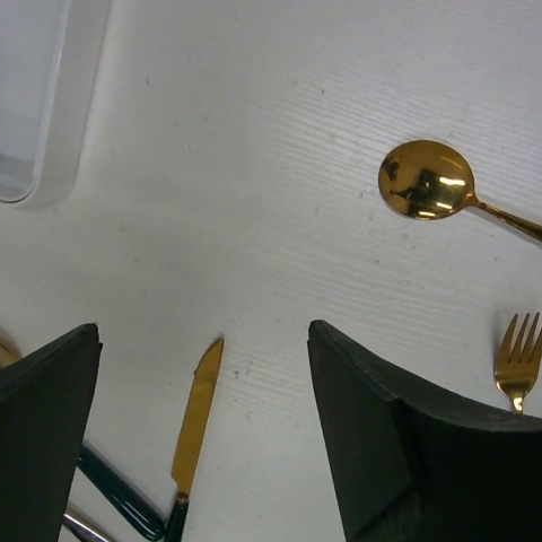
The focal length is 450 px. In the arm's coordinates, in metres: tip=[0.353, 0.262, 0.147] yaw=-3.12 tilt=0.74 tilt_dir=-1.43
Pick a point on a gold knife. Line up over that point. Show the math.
Gold knife: pixel (197, 430)
Spot straight below the gripper: (234, 279)
Error right in the picture ≈ -0.025 m
Error up in the picture ≈ -0.099 m
Picture right, in the arm's axes = (cos(yaw), sin(yaw)) = (cos(-3.12), sin(-3.12)) = (-1.000, -0.022)
Picture up, in the arm's axes = (-sin(yaw), cos(yaw)) = (0.022, -1.000)
Move = error right × picture right + error up × picture up = -0.025 × (-1.000, -0.022) + (-0.099) × (0.022, -1.000) = (0.023, 0.100) m
New position = tip + move = (0.353, 0.262) + (0.023, 0.100) = (0.376, 0.362) m
Distance to move = √(0.023² + 0.100²) = 0.103 m
Lined up before the move (within 0.02 m)? 0.103 ≥ 0.02, so no
